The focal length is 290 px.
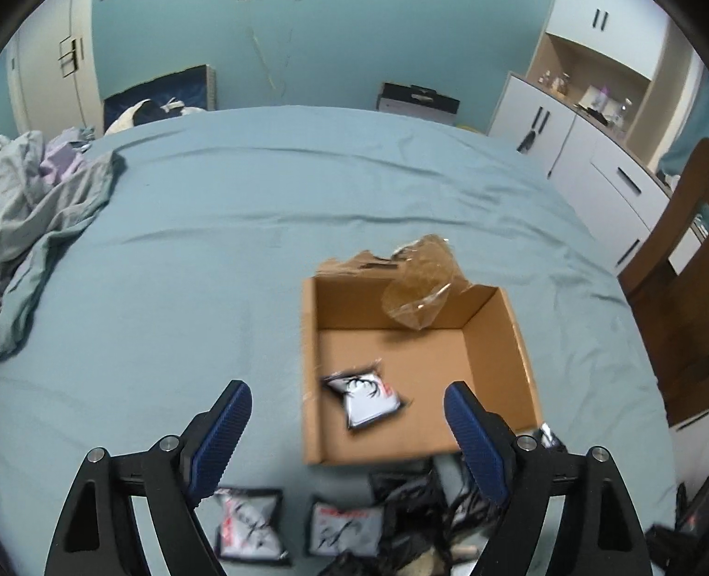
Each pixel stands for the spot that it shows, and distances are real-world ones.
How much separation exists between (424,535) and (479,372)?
0.16 metres

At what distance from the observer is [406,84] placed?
125.7 centimetres

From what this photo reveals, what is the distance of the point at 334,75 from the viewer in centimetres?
122.2

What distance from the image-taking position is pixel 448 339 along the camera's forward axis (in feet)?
0.95

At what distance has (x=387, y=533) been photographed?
152 mm

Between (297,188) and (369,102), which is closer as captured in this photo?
(297,188)

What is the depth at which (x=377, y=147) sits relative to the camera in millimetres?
523

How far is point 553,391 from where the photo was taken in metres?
0.27

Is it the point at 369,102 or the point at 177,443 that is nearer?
the point at 177,443

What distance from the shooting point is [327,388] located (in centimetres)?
23.9

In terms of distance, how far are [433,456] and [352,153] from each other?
0.49 m

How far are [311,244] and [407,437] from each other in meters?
0.24

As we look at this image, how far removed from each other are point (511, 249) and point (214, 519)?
0.50 m

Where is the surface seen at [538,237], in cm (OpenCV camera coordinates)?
(33.5, -9.7, 44.0)

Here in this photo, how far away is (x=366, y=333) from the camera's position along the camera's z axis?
28.0 cm

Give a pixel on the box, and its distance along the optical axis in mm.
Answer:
(505,342), 226 mm

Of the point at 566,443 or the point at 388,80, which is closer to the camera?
the point at 566,443

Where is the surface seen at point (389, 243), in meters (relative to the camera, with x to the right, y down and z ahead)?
(0.045, -0.057, 0.362)
